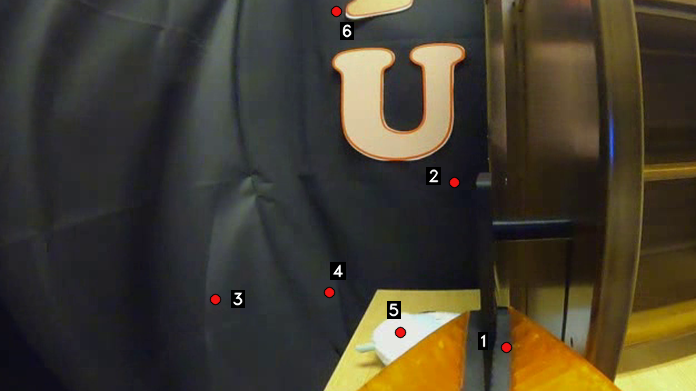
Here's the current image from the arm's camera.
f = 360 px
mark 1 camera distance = 4.0 inches
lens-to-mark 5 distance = 21.6 inches
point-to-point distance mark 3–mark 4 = 14.7 inches
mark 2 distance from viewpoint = 33.7 inches
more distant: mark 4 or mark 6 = mark 4
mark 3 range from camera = 30.9 inches
